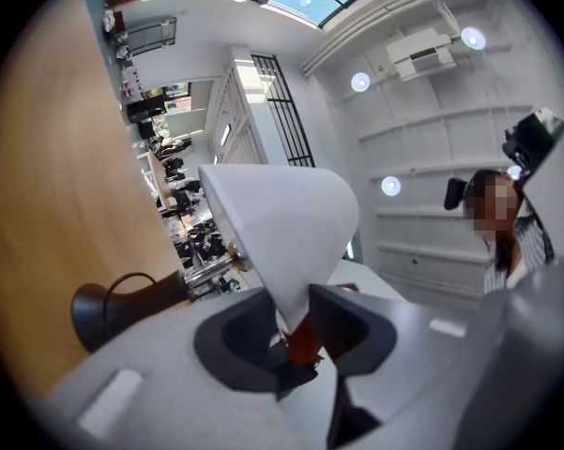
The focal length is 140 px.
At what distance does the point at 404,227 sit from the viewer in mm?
3887

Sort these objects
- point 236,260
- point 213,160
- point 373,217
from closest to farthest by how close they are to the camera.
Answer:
point 236,260, point 373,217, point 213,160

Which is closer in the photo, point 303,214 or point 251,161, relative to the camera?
point 303,214

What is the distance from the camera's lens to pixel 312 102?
3.067 meters

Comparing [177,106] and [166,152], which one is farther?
[166,152]

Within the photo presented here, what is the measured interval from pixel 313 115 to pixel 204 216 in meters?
5.634

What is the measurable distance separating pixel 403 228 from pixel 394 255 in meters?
1.068

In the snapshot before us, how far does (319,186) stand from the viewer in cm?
12.0

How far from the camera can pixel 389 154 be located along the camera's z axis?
11.315 feet

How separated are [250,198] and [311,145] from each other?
12.026 ft

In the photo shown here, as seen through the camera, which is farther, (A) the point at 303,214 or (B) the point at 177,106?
(B) the point at 177,106

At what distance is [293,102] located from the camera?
2.723 meters

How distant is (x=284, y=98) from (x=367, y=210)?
4.198m

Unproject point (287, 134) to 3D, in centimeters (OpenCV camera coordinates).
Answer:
(11.6, -202.7, 281.0)

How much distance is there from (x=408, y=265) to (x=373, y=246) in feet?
4.959

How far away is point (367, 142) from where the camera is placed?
384.2cm

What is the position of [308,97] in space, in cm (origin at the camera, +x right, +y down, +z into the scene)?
(69.6, -350.7, 298.5)

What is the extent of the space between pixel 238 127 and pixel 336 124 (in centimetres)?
283.8

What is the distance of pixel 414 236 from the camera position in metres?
3.668

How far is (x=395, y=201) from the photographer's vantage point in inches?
153.47

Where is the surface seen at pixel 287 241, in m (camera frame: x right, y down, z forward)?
(0.004, 0.012, 0.099)

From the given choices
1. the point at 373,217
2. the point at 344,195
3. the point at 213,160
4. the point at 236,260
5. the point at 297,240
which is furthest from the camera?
the point at 213,160

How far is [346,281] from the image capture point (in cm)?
288.5
